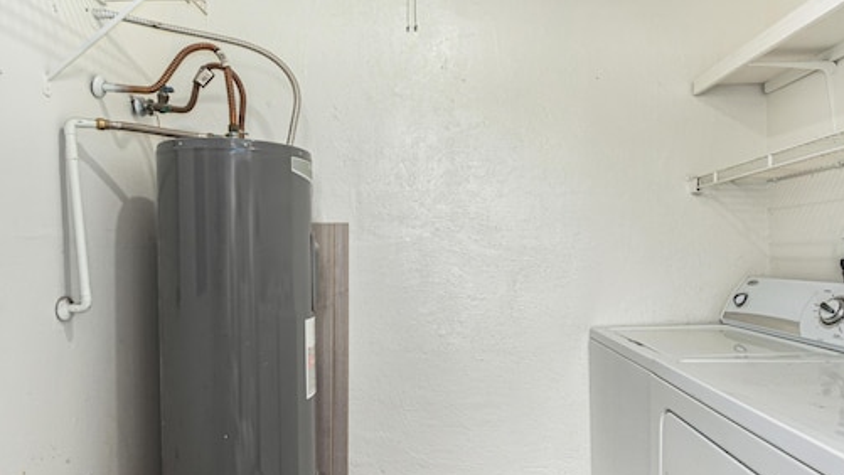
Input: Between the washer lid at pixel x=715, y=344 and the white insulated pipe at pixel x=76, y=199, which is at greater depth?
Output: the washer lid
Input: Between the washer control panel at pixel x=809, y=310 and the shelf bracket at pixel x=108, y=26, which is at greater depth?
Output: the washer control panel
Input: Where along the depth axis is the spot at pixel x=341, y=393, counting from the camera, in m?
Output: 1.677 metres
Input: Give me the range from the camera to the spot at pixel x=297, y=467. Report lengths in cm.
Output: 137.2 centimetres
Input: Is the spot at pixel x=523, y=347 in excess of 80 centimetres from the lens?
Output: yes
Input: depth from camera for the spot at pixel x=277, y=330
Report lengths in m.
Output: 1.323 metres
